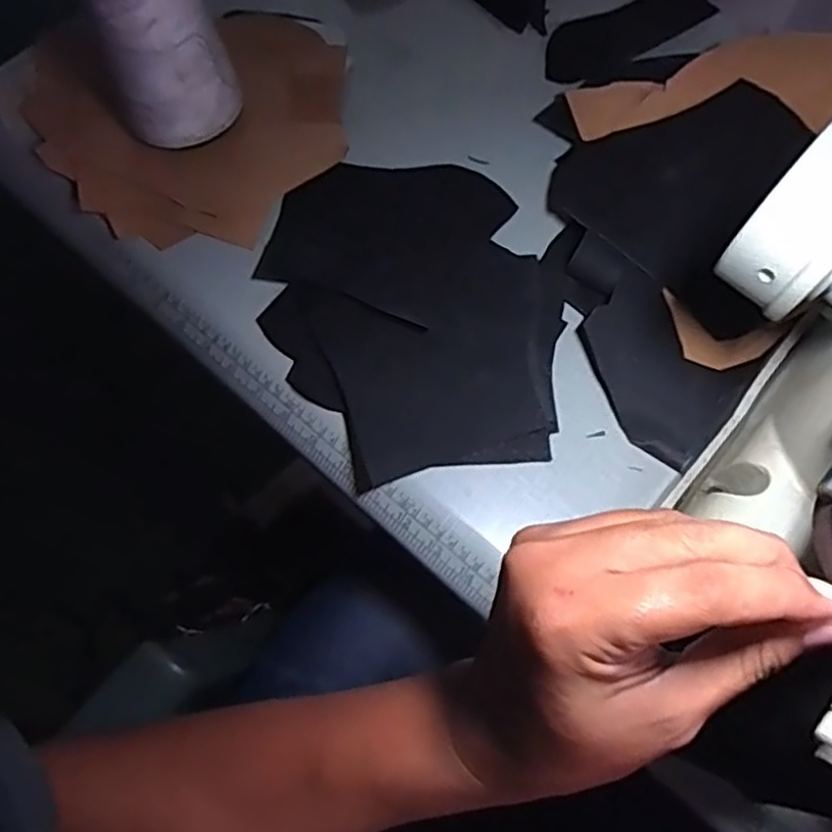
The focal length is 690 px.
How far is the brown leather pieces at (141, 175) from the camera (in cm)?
50.3
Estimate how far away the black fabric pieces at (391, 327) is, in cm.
45.6
